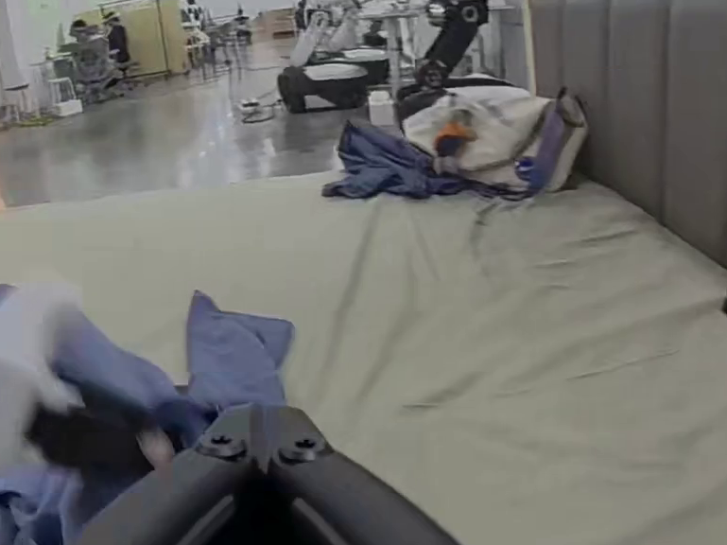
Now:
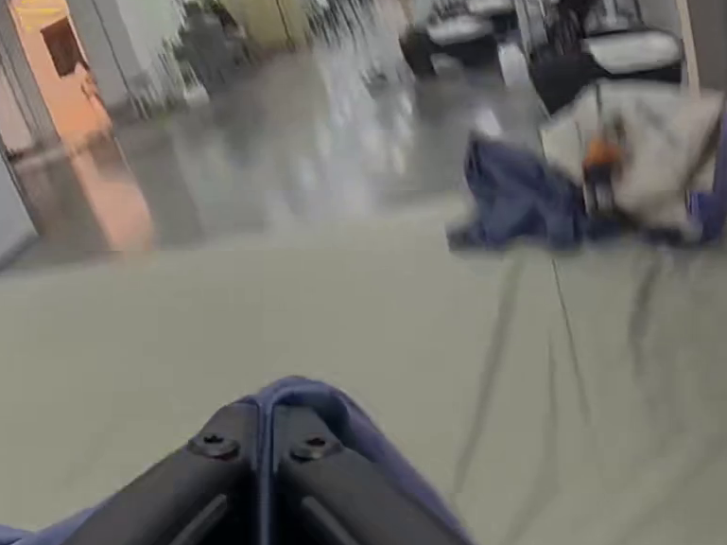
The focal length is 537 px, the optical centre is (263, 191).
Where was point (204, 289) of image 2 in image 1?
[107, 223]
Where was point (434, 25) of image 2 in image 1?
[312, 66]
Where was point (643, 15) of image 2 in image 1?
[503, 74]
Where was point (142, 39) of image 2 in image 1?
[25, 48]
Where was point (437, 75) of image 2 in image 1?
[308, 111]
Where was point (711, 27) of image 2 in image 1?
[547, 51]
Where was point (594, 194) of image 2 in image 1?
[443, 162]
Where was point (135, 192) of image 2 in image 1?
out of view
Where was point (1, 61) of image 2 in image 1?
out of view
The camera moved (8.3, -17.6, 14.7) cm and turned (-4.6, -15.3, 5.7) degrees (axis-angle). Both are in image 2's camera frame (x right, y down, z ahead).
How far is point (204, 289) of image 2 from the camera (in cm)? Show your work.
Match in image 1: (107, 223)
Lens distortion: small
Corrected for the turn = (107, 223) rotated by (4.6, 15.3, -5.7) degrees = (256, 187)
Shift in y = 187 - 289 = -102 px
Pixels from centre = 187 - 191 = -4 px
Depth = (focal length * move down - pixels from centre * move ahead) / shift = (537 * (-17.6) - (-4) * 14.7) / (-102) = (-9451.2 - (-58.8)) / (-102) = -9392.4 / (-102) = 92.1 cm
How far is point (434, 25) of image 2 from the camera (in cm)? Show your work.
Match in image 1: (312, 66)
Lens distortion: too large to triangulate
Depth: about 381.5 cm
